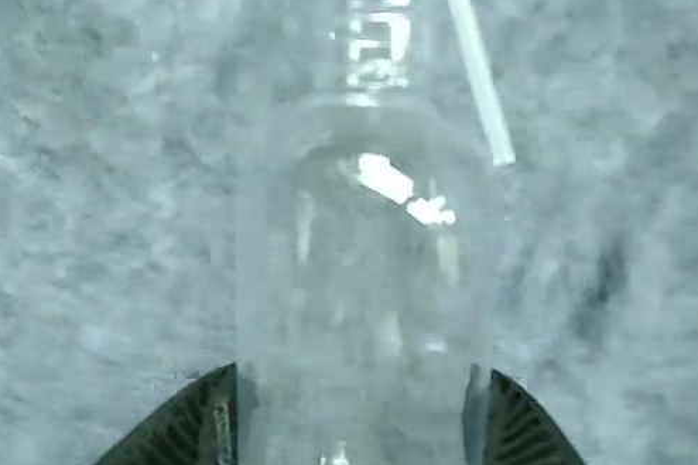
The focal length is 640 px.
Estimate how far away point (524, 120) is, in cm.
11.5
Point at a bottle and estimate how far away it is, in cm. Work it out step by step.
Location: (366, 236)
Endpoints: (238, 265), (491, 265)
Apparent size = 491 − 238 = 253 px
Actual size ≈ 4.7 cm
Depth = focal length × actual size ÷ apparent size = 640 × 4.7 ÷ 253 = 11.9 cm
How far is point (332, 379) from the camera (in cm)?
11.7
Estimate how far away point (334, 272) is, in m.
0.112
